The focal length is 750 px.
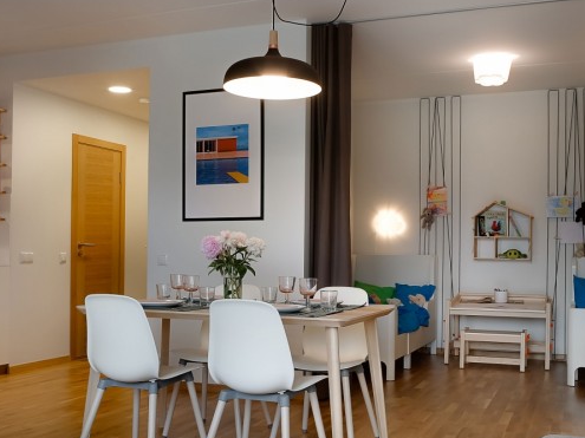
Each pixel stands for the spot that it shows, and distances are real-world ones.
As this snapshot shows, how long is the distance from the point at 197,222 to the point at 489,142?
11.3 feet

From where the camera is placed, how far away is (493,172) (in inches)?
299

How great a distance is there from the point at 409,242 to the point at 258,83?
177 inches

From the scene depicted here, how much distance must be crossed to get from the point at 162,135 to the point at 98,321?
261 centimetres

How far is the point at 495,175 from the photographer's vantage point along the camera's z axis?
24.9 feet

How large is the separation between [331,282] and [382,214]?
115 inches

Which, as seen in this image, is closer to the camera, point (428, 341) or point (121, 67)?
point (121, 67)

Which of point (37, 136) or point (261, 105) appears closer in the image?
point (261, 105)

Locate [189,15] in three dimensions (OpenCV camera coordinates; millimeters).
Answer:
(-712, -1402, 5264)

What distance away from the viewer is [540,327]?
727cm

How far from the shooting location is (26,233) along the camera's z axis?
21.2 ft

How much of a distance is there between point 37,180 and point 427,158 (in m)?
3.87

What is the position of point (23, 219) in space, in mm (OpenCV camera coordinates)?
(-2318, 3, 6439)

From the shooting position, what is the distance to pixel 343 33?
5.30m

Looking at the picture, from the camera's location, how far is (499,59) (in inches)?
219

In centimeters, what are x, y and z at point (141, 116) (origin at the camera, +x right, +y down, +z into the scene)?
(-158, -107, 790)

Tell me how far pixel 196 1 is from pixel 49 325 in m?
3.35

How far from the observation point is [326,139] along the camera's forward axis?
208 inches

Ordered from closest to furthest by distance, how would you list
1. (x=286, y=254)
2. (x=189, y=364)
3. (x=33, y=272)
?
(x=189, y=364), (x=286, y=254), (x=33, y=272)

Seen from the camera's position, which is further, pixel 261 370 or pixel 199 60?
pixel 199 60

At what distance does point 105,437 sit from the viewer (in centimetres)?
404

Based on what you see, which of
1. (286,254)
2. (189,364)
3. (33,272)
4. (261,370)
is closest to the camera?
(261,370)

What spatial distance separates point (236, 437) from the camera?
3976 mm
